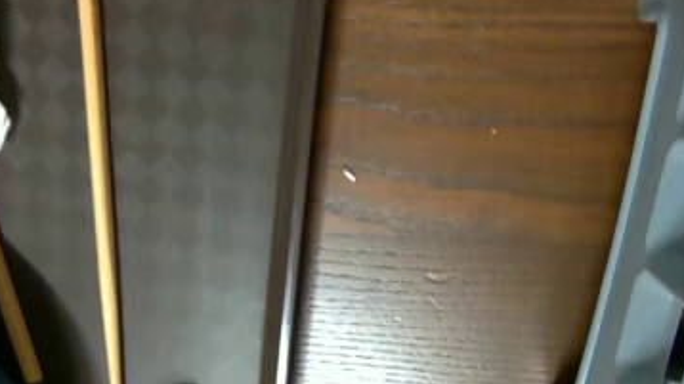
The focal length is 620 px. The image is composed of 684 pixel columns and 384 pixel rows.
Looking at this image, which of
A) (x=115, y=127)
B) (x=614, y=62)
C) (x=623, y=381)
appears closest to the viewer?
(x=623, y=381)

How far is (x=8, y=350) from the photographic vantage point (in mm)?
295

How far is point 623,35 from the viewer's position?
22.9 centimetres

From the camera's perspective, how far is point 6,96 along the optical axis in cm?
27.0

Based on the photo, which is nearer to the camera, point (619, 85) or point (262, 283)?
point (619, 85)

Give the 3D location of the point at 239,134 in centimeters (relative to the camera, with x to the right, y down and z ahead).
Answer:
(-4.2, -2.3, 25.7)

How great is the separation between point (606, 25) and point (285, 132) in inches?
5.01

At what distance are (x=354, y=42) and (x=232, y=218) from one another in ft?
0.289

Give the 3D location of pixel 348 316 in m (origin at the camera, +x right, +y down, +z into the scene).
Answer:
(0.003, 0.054, 0.268)

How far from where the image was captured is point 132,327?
0.283 m

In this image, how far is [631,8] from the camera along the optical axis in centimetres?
22.7

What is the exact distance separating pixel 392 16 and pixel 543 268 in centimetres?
11.6

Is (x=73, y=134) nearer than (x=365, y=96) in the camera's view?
No

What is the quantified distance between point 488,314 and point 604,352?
61 millimetres

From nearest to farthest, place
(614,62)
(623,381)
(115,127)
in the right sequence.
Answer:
(623,381), (614,62), (115,127)

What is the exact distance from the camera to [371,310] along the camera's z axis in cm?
26.6

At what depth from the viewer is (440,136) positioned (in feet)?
0.810

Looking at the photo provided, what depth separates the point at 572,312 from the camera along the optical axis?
0.251 m

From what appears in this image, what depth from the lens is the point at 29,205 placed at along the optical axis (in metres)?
0.279

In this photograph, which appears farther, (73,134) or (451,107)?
(73,134)

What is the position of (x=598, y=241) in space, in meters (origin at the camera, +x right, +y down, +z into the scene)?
(0.102, 0.020, 0.244)

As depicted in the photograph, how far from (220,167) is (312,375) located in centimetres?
10.2

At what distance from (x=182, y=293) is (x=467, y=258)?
0.413 feet
